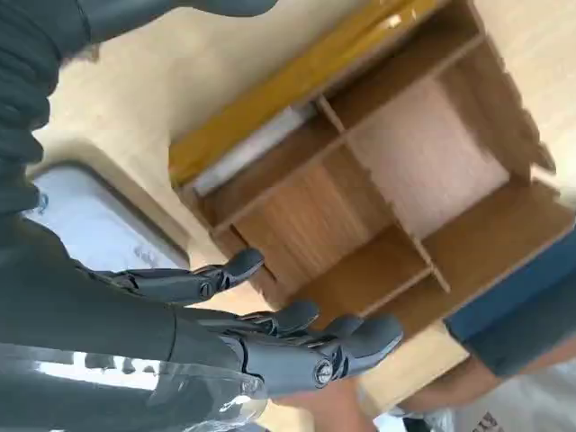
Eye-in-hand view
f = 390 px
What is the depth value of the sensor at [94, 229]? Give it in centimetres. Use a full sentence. The camera sees the sensor at [94, 229] at a depth of 28.0 cm.
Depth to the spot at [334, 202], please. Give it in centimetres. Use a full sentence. The spot at [334, 202] sits 29.7 cm from the camera.
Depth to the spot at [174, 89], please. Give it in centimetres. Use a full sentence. The distance between the camera and the spot at [174, 89] comes out to 27.9 cm.
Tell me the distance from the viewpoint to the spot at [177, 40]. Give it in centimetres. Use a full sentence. The distance from the camera to the spot at [177, 40] is 26.3 cm.
